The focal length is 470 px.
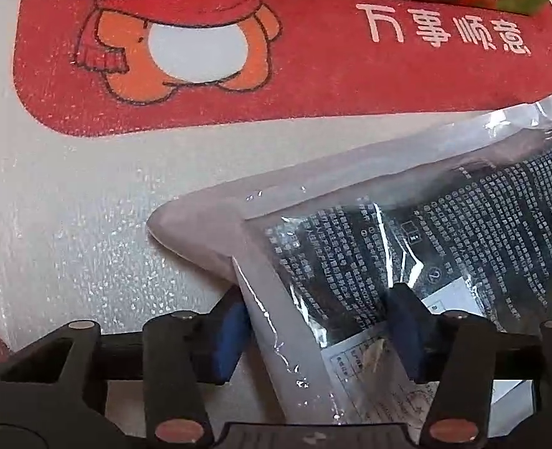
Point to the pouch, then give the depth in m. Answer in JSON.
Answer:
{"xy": [426, 237], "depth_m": 0.177}

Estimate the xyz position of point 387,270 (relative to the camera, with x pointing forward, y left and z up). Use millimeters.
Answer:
(169, -41, -17)

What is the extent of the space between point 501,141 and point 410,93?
2.16 inches

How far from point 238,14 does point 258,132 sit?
0.07 meters

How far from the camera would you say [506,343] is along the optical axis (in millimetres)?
96

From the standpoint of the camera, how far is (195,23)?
210mm

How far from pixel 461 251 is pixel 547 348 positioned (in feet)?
0.32

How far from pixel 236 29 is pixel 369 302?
0.14 metres

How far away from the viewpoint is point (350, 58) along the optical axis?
0.23m

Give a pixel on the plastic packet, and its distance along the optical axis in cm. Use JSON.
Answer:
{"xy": [457, 237], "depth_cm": 17.9}

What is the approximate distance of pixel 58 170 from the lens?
0.17 metres

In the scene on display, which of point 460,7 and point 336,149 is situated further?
point 460,7

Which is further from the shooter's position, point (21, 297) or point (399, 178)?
point (399, 178)

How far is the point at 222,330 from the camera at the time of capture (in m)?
0.12

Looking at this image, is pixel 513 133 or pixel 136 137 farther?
pixel 513 133

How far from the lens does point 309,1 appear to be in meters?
0.23

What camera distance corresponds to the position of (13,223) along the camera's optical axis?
161 mm

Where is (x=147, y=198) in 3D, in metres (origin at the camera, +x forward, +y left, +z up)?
(0.180, 0.051, 0.010)

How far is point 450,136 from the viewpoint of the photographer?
215 millimetres
